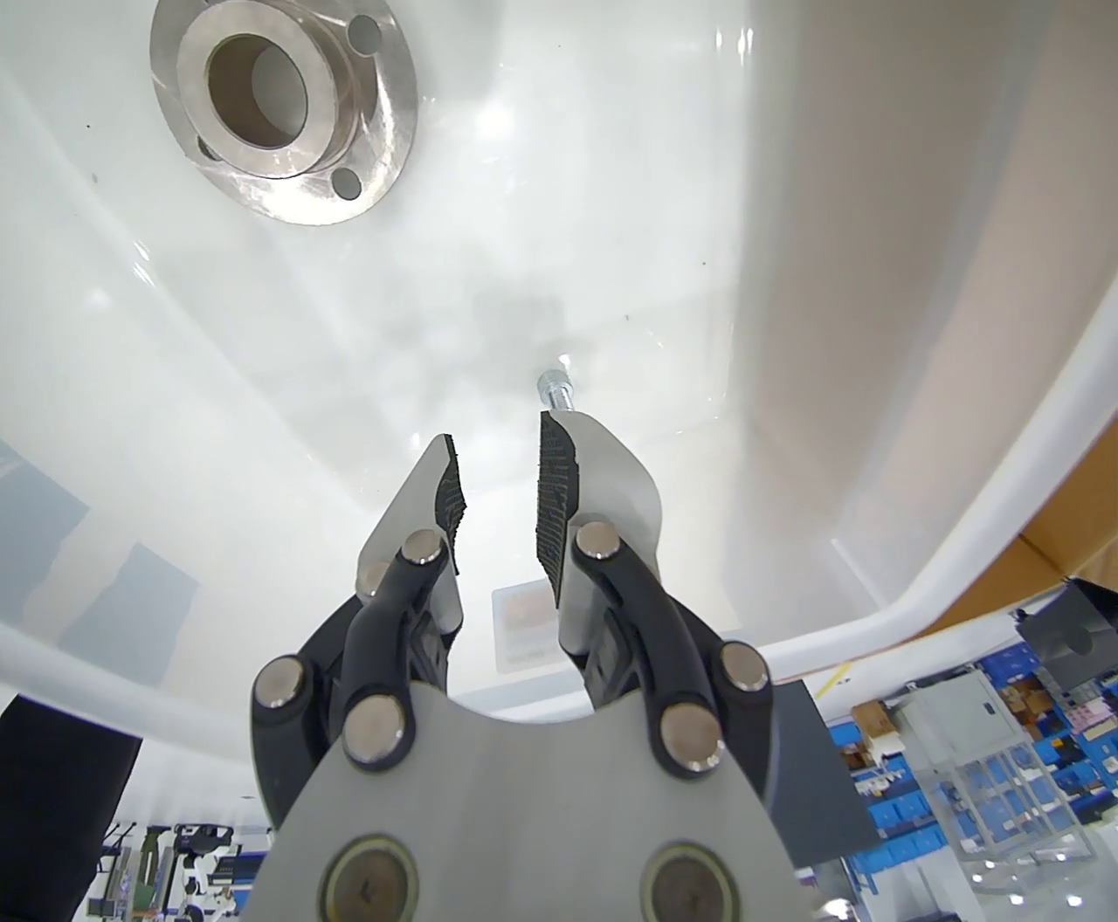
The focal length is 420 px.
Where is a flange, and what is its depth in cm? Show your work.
Location: (293, 104)
Endpoints: (162, 112), (417, 112)
Span in the image = 417 - 162 = 255 px
Actual span ≈ 5.6 cm
Distance = focal length * actual span / span in the image = 420 * 5.6 / 255 = 9.2 cm
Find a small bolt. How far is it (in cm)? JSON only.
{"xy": [277, 683], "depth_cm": 6.7}
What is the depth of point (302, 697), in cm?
6.5
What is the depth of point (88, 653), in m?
0.08
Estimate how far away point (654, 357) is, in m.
0.16
